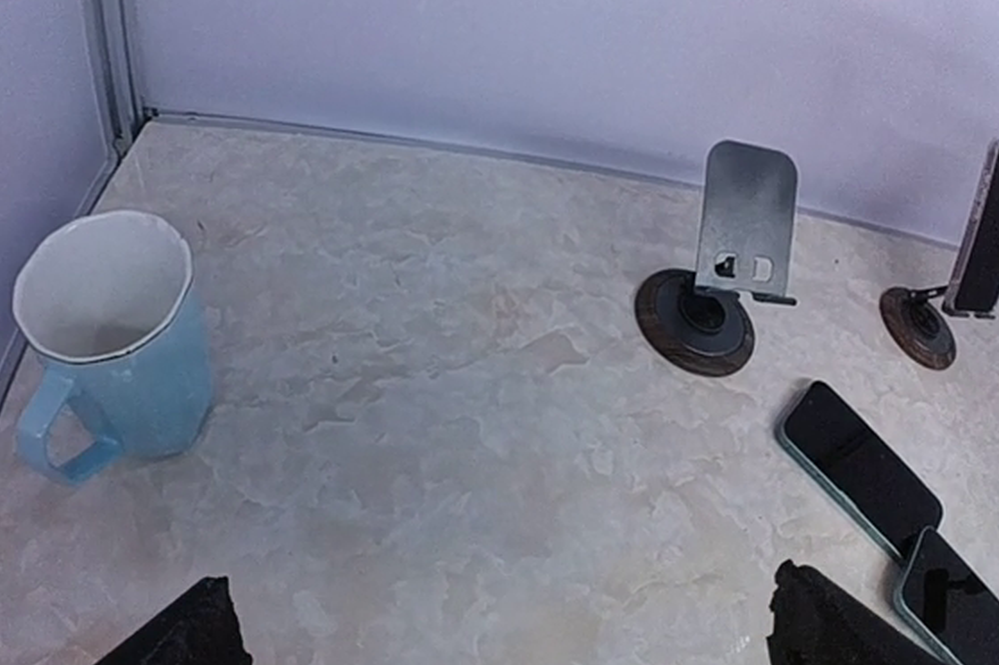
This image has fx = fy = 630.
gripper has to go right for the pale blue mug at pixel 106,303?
No
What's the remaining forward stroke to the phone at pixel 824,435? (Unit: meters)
Estimated 0.243 m.
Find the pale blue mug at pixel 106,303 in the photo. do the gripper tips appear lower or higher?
In the photo, the gripper tips appear lower than the pale blue mug at pixel 106,303.
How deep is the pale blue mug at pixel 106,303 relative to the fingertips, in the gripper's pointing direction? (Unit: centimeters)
Around 18.1 cm forward.
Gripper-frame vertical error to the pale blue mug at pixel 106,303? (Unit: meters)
The gripper should go 0.031 m down.
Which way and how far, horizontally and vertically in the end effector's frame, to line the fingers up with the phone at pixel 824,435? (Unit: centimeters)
Move 22.1 cm right and 16.3 cm down.
